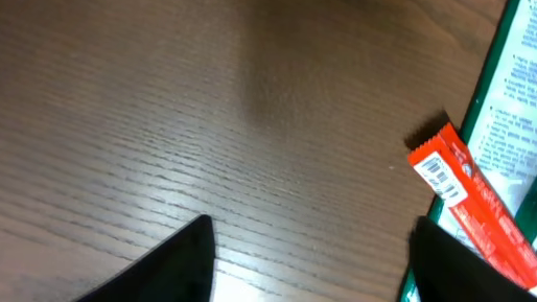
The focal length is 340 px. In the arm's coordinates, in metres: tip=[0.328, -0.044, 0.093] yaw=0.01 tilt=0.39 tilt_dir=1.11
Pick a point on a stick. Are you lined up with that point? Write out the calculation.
Stick: at (474, 203)
Going straight down, the gripper lands at: (275, 154)
Error right in the picture ≈ 0.115 m
Error up in the picture ≈ -0.028 m
Picture right, in the arm's axes = (cos(yaw), sin(yaw)) = (cos(0.01), sin(0.01)) = (1.000, 0.010)
Picture up, in the arm's axes = (-sin(yaw), cos(yaw)) = (-0.010, 1.000)
Move = error right × picture right + error up × picture up = 0.115 × (1.000, 0.010) + (-0.028) × (-0.010, 1.000) = (0.115, -0.027) m
Goal = tip + move = (0.328, -0.044) + (0.115, -0.027) = (0.443, -0.071) m
Distance to move = √(0.115² + (-0.027)²) = 0.118 m
Lined up (within 0.02 m)? 0.118 ≥ 0.02, so no
